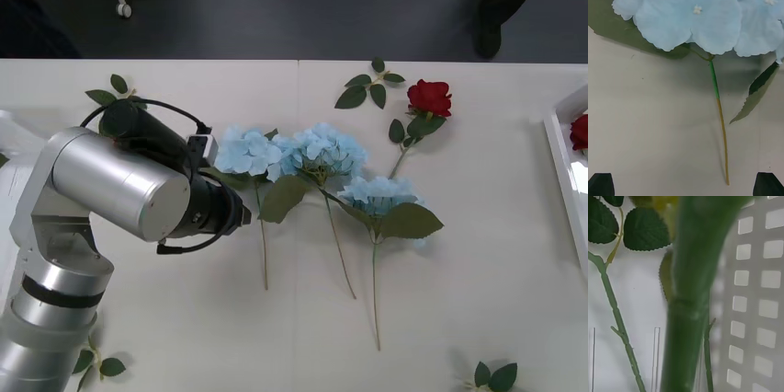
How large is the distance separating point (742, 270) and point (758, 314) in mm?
47

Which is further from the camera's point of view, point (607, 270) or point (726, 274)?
point (726, 274)

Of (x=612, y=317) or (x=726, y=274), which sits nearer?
(x=612, y=317)

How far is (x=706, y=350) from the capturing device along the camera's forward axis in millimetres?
279

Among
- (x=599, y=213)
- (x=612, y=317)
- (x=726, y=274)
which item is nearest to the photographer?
(x=599, y=213)

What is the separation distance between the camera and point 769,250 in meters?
0.23

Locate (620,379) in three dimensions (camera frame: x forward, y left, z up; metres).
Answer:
(0.253, 0.061, -0.080)

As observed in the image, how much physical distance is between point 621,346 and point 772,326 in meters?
0.13

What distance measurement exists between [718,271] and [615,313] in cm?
11.1

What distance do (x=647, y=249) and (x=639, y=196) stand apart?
0.04 meters

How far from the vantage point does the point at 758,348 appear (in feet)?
0.80

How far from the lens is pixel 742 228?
267 millimetres

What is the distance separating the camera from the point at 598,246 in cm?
23.9

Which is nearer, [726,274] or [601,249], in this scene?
[601,249]

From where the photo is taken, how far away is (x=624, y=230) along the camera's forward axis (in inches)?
8.79

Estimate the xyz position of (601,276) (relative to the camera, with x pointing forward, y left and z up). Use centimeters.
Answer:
(24.1, 7.5, 1.5)

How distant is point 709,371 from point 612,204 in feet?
0.60

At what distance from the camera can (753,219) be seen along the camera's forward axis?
0.834ft

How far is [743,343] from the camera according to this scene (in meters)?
0.26

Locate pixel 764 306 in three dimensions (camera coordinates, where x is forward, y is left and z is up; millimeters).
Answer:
(239, -67, -10)

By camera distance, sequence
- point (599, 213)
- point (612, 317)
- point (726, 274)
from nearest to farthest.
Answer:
point (599, 213), point (612, 317), point (726, 274)

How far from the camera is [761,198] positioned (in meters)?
0.24

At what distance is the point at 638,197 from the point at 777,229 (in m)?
0.12
